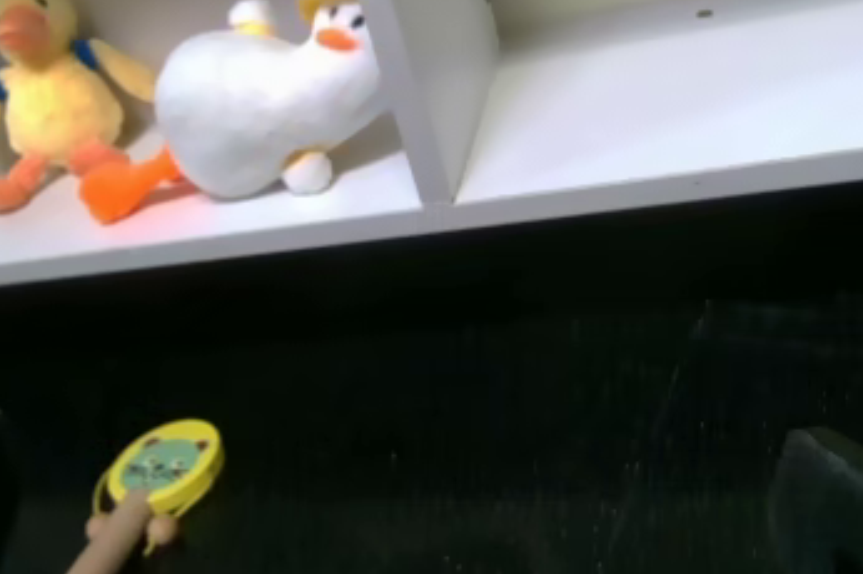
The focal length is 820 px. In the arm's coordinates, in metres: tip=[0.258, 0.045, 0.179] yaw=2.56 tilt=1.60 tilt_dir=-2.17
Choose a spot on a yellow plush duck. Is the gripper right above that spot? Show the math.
Yellow plush duck: pixel (41, 58)
Where the gripper would land: below the picture
Gap right in the picture ~ -0.222 m
Gap up in the picture ~ 0.364 m
Picture right, in the arm's axes = (cos(yaw), sin(yaw)) = (cos(2.56), sin(2.56)) = (-0.836, 0.549)
Picture up, in the arm's axes = (-sin(yaw), cos(yaw)) = (-0.549, -0.836)
Move = gap right * picture right + gap up * picture up = -0.222 * (-0.836, 0.549) + 0.364 * (-0.549, -0.836) = (-0.014, -0.426) m
Goal = tip + move = (0.258, 0.045) + (-0.014, -0.426) = (0.244, -0.381) m
Length of the move = sqrt((-0.014)**2 + (-0.426)**2) = 0.426 m
Lined up (within 0.02 m)? 0.426 >= 0.02, so no
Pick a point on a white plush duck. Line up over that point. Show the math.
White plush duck: pixel (265, 96)
Where the gripper would land: below the picture
Gap right in the picture ~ -0.075 m
Gap up in the picture ~ 0.253 m
Picture right, in the arm's axes = (cos(yaw), sin(yaw)) = (cos(2.56), sin(2.56)) = (-0.836, 0.549)
Picture up, in the arm's axes = (-sin(yaw), cos(yaw)) = (-0.549, -0.836)
Move = gap right * picture right + gap up * picture up = -0.075 * (-0.836, 0.549) + 0.253 * (-0.549, -0.836) = (-0.076, -0.253) m
Goal = tip + move = (0.258, 0.045) + (-0.076, -0.253) = (0.182, -0.208) m
Length of the move = sqrt((-0.076)**2 + (-0.253)**2) = 0.264 m
Lined up to begin with (within 0.02 m)? 0.264 >= 0.02, so no
